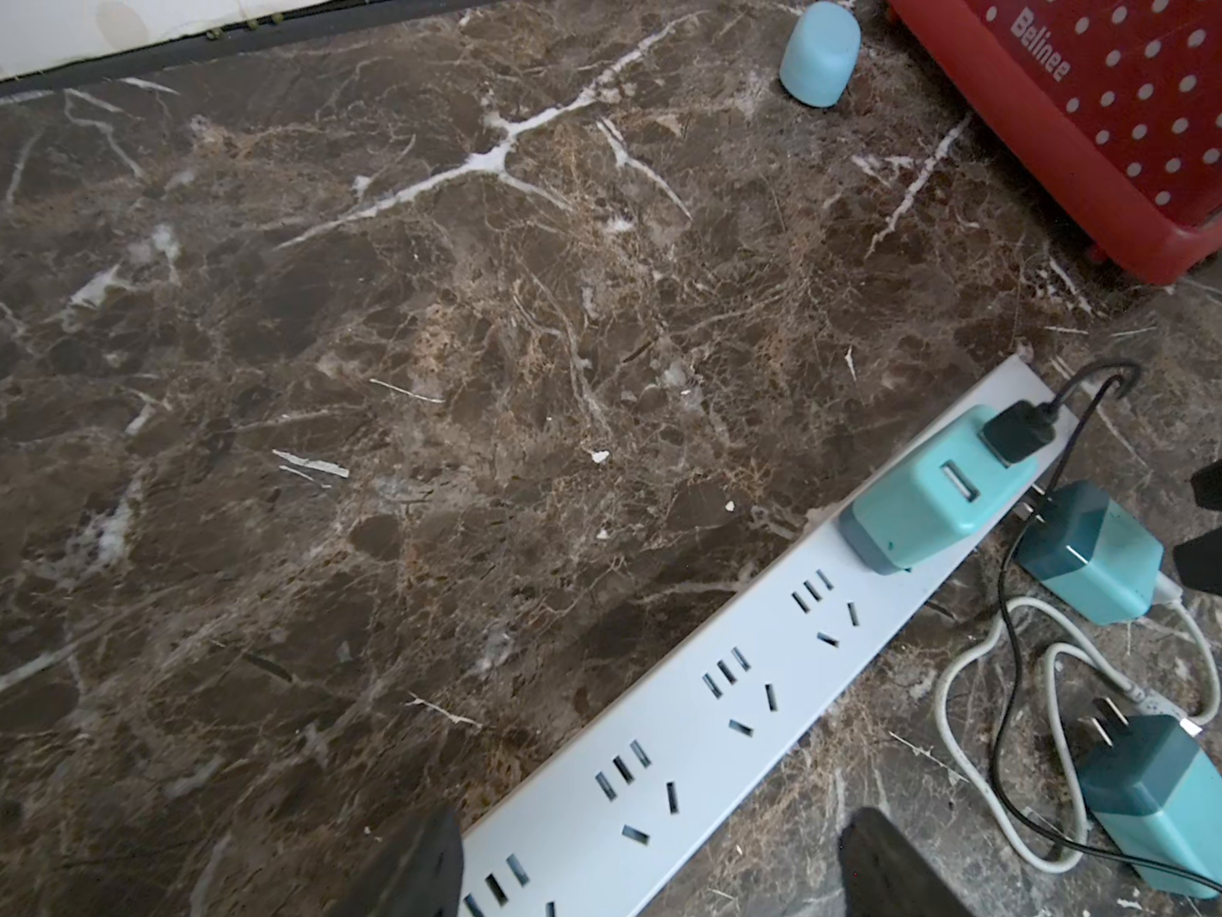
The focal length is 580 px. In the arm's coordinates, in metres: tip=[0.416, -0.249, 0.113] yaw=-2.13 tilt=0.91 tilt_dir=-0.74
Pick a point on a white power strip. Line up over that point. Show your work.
White power strip: pixel (598, 827)
Where the gripper would land: (588, 816)
Error right in the picture: about 0.003 m
Error up in the picture: about -0.003 m
Picture right, in the arm's axes = (cos(yaw), sin(yaw)) = (cos(-2.13), sin(-2.13)) = (-0.531, -0.848)
Picture up, in the arm's axes = (-sin(yaw), cos(yaw)) = (0.848, -0.531)
Move = error right * picture right + error up * picture up = 0.003 * (-0.531, -0.848) + (-0.003) * (0.848, -0.531) = (-0.004, -0.001) m
New position = tip + move = (0.416, -0.249) + (-0.004, -0.001) = (0.412, -0.250) m
Length of the move = sqrt((-0.004)^2 + (-0.001)^2) = 0.004 m
Already lined up (within 0.02 m)? 0.004 < 0.02, so yes
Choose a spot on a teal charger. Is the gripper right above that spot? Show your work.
Teal charger: pixel (948, 486)
Where the gripper would land: (588, 816)
Error right in the picture: about 0.095 m
Error up in the picture: about 0.081 m
Picture right, in the arm's axes = (cos(yaw), sin(yaw)) = (cos(-2.13), sin(-2.13)) = (-0.531, -0.848)
Picture up, in the arm's axes = (-sin(yaw), cos(yaw)) = (0.848, -0.531)
Move = error right * picture right + error up * picture up = 0.095 * (-0.531, -0.848) + 0.081 * (0.848, -0.531) = (0.018, -0.124) m
New position = tip + move = (0.416, -0.249) + (0.018, -0.124) = (0.434, -0.373) m
Length of the move = sqrt(0.018^2 + (-0.124)^2) = 0.125 m
Lined up (within 0.02 m)? 0.125 >= 0.02, so no
